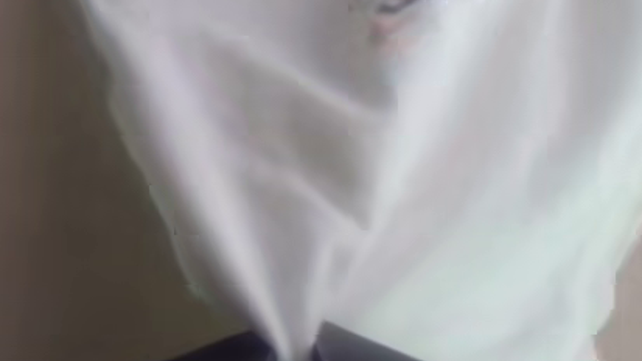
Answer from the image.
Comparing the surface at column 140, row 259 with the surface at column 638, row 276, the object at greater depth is the surface at column 638, row 276.
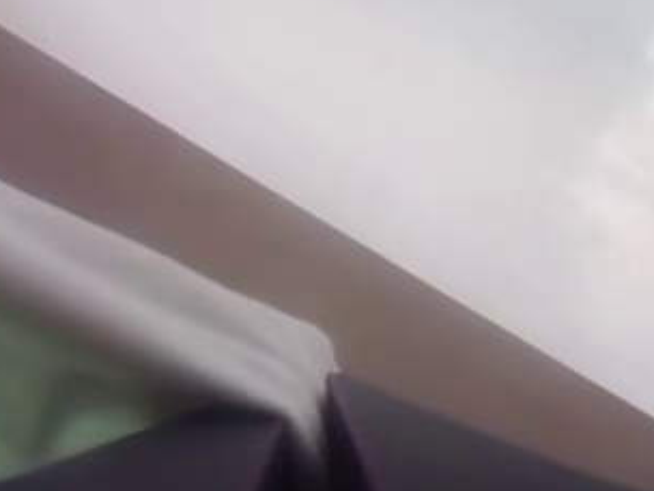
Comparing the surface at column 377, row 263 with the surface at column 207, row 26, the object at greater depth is the surface at column 207, row 26.
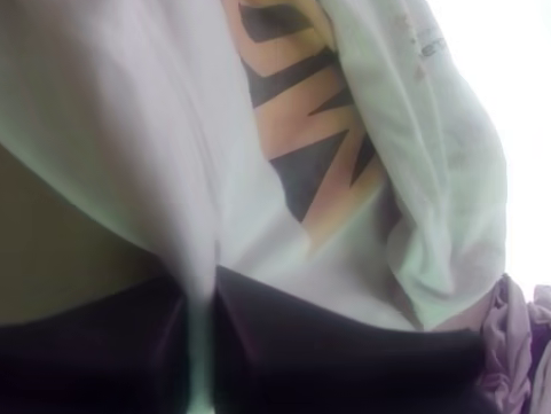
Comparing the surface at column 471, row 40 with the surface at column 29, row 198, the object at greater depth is the surface at column 471, row 40.
